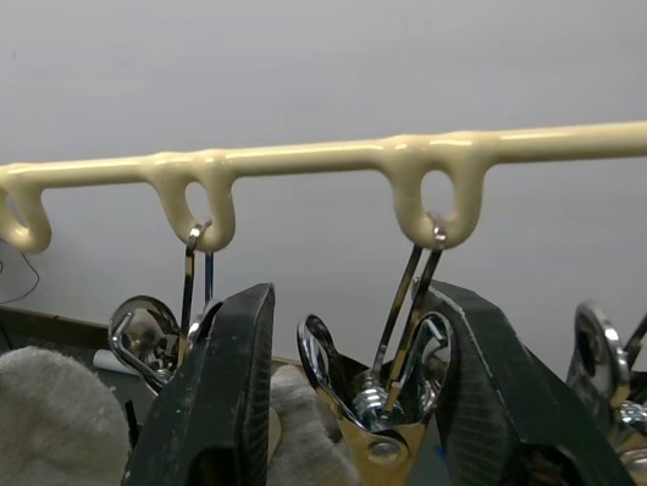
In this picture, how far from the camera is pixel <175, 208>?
10.5 cm
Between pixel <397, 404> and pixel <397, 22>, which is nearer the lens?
pixel <397, 404>
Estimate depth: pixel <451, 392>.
8.4 cm
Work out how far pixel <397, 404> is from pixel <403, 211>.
3.8 cm
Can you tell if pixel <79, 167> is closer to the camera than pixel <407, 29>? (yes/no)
yes
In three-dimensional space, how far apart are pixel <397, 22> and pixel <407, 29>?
1.8 cm
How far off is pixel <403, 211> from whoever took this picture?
9.6 cm
